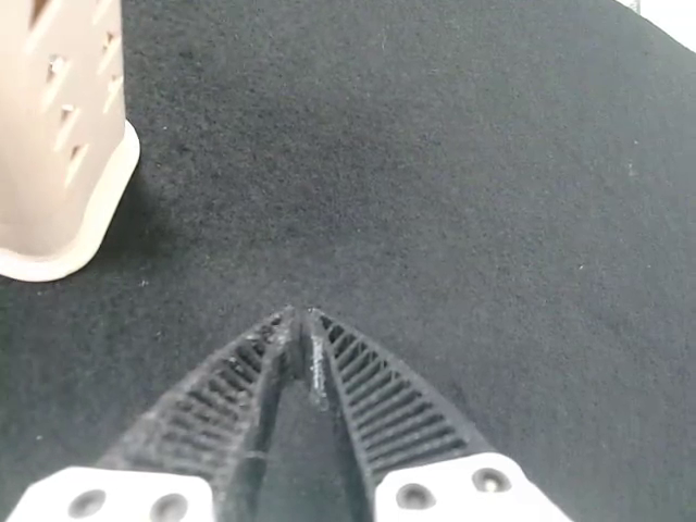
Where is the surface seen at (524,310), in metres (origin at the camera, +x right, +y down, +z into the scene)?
(0.073, 0.022, 0.219)

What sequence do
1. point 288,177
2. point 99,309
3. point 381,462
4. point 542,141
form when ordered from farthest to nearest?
point 542,141
point 288,177
point 99,309
point 381,462

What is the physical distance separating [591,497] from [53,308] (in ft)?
0.687

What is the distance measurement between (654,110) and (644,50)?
0.055 metres

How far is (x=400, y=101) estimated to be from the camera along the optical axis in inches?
9.67

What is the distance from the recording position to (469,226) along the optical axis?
22.8 cm

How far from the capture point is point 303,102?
0.227 meters

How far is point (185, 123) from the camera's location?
20.4 cm

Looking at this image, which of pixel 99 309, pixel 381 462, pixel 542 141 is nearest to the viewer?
pixel 381 462

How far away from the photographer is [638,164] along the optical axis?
28.4 cm

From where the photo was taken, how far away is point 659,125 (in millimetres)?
305

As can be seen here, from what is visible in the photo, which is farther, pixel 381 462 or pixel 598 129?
pixel 598 129

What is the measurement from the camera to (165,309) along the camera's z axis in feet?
0.566

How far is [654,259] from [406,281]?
0.471 ft

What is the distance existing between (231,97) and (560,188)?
0.556 feet

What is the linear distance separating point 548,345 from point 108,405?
173mm

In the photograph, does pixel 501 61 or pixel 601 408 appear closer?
pixel 601 408

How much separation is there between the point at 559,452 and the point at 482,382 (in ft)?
0.136

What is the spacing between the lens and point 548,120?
0.275m

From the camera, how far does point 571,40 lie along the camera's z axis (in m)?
0.312

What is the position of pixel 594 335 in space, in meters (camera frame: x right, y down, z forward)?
(0.107, 0.034, 0.226)

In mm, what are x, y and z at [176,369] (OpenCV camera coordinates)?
(-62, 36, 166)

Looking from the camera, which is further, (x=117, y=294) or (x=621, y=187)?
(x=621, y=187)
